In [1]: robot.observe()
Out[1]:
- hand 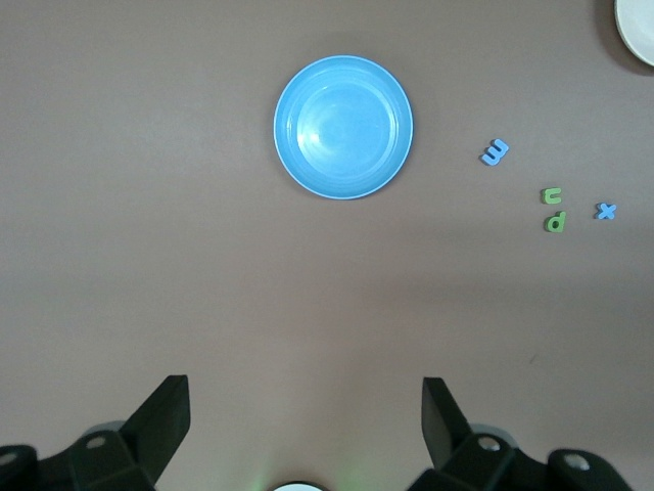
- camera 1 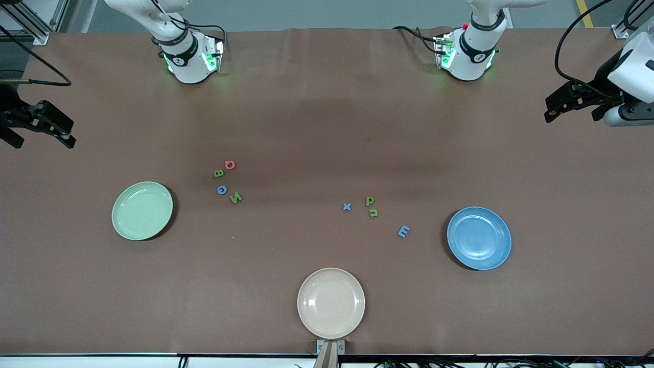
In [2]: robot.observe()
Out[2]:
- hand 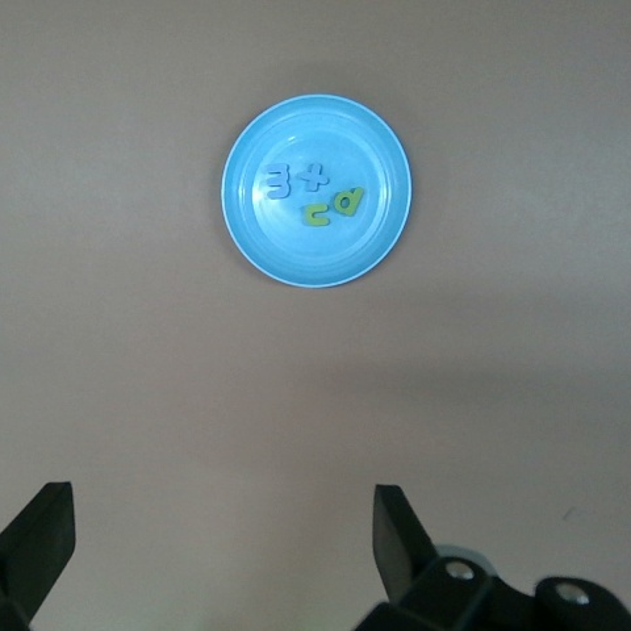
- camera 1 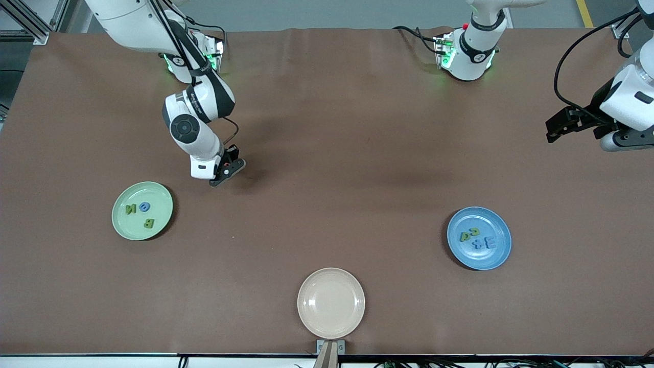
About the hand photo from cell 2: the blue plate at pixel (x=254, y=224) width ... 0.20 meters.
